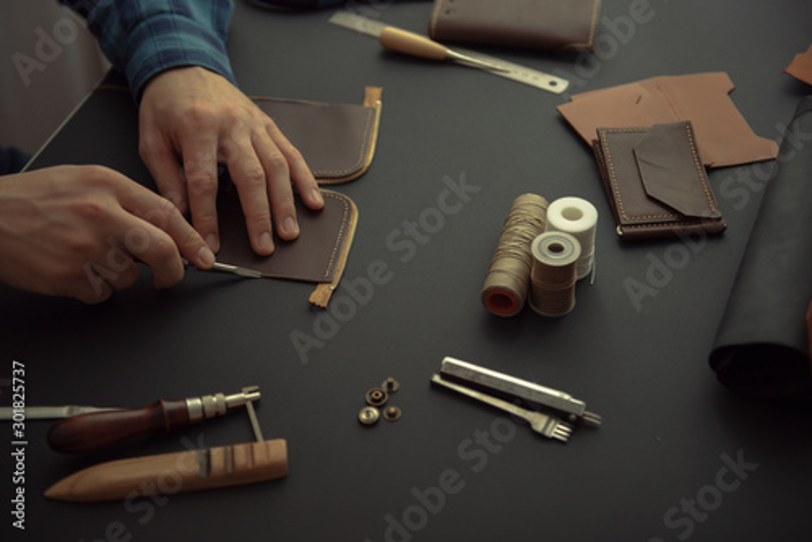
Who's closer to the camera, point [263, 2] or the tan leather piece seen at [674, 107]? tan leather piece seen at [674, 107]
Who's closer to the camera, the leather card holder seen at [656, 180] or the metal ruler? leather card holder
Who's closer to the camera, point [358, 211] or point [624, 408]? point [624, 408]
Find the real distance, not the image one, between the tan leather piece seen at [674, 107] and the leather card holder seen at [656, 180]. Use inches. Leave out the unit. 3.5
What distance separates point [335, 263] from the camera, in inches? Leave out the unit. 30.7
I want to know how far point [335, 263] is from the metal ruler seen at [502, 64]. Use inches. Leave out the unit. 9.6
